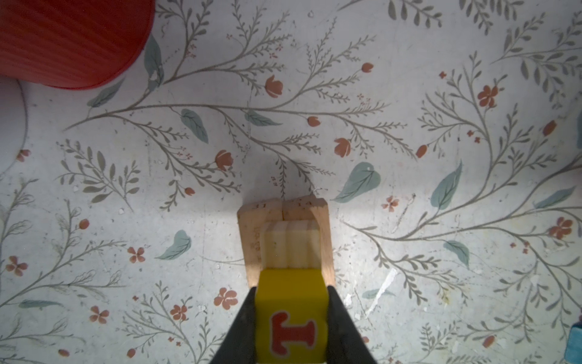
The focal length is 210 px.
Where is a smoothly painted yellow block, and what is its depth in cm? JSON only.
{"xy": [292, 298], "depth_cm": 7.9}
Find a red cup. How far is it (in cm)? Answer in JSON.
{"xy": [69, 43], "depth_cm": 9.4}
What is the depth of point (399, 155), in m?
0.14
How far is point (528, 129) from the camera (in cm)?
13.4
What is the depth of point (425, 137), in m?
0.13
